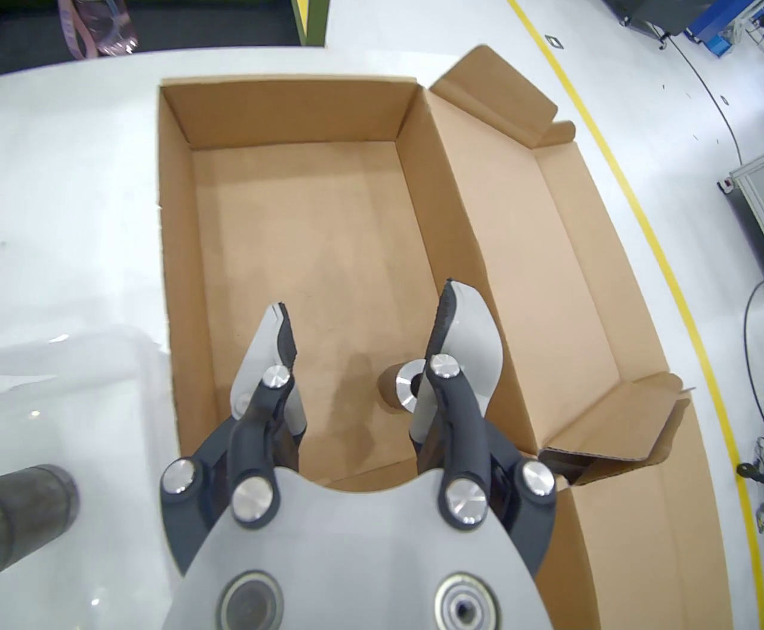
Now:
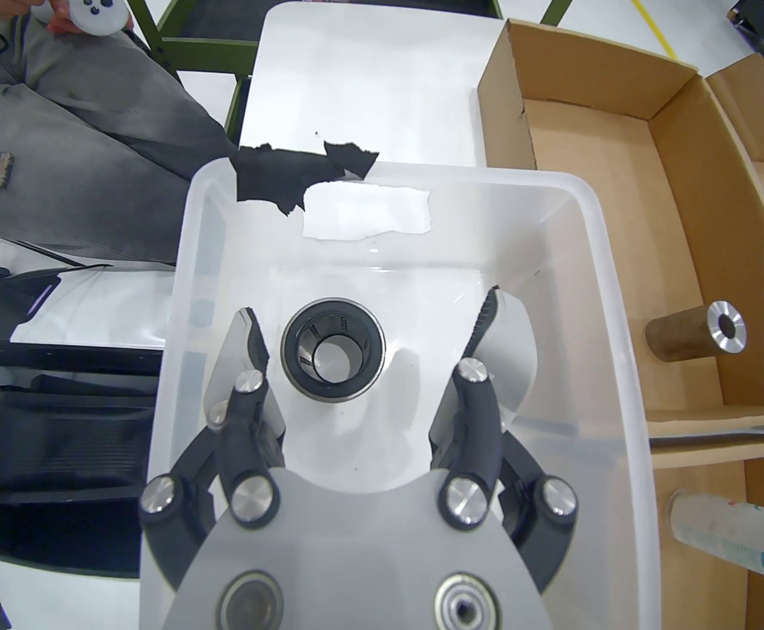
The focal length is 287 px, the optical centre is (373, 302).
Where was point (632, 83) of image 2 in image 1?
[351, 110]
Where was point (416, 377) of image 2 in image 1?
[126, 498]
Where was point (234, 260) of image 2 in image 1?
out of view
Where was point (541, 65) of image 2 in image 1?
[233, 114]
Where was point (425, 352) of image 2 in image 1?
[132, 470]
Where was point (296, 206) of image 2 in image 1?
out of view
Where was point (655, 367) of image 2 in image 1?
[389, 418]
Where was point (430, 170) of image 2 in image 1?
out of view
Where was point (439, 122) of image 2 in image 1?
[142, 194]
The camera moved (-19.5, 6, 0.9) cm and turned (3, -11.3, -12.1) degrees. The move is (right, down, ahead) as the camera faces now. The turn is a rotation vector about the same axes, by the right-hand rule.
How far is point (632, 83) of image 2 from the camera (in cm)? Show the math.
Match in image 1: (351, 110)
Lens distortion: too large to triangulate
Depth by eye ≈ 25.7 cm
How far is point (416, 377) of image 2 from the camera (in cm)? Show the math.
Match in image 1: (126, 498)
Lens distortion: too large to triangulate
Depth by eye ≈ 20.8 cm
